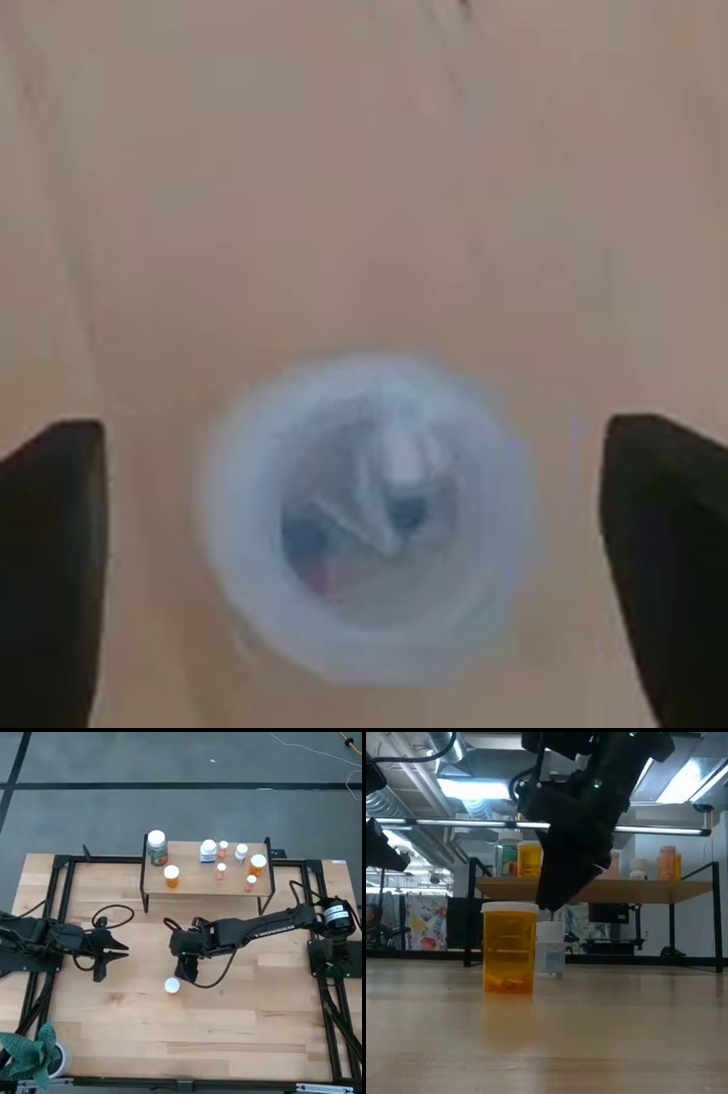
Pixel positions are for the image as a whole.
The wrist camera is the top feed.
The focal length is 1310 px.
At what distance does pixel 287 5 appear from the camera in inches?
7.30

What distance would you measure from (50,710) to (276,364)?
99 millimetres

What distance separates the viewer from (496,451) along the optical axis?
12.6cm

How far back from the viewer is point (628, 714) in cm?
18.9

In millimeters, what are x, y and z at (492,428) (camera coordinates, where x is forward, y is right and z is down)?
(126, 12, 6)

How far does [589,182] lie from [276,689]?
8.4 cm

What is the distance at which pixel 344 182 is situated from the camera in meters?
0.186

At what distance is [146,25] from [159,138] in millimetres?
17

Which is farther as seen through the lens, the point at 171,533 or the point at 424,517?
the point at 171,533

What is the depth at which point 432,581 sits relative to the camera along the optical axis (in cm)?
12.5

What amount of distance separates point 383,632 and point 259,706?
0.062 m

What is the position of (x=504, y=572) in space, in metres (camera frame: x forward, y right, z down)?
(0.126, 0.013, 0.019)

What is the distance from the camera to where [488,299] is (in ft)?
0.617

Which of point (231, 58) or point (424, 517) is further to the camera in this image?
point (231, 58)

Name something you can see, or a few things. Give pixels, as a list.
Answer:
- small clear bottle (364, 517)

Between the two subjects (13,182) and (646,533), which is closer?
(646,533)

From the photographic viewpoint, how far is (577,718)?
0.188 metres

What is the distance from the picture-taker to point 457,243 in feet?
0.616
